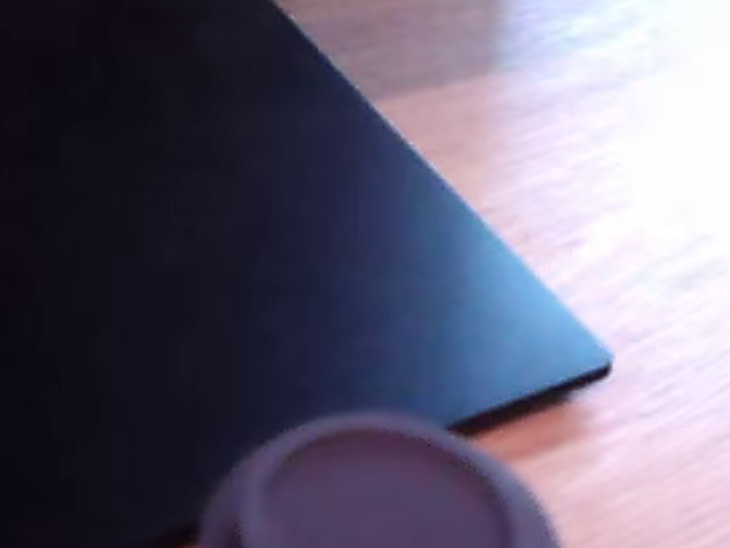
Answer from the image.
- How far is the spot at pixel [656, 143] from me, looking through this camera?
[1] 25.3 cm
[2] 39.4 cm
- 1
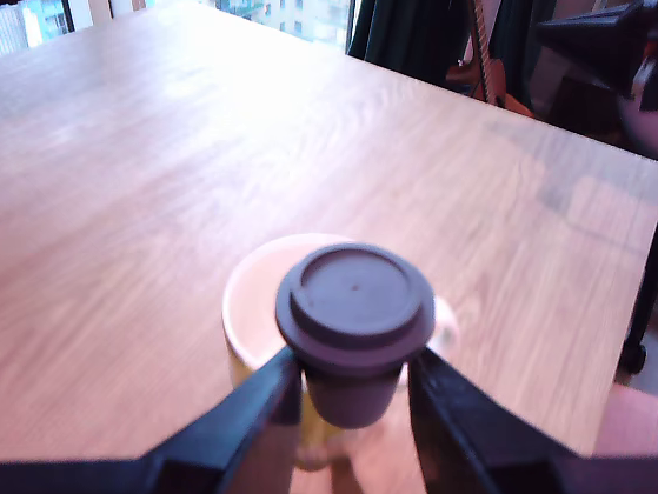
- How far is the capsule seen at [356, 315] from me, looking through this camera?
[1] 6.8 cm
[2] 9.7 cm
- 2
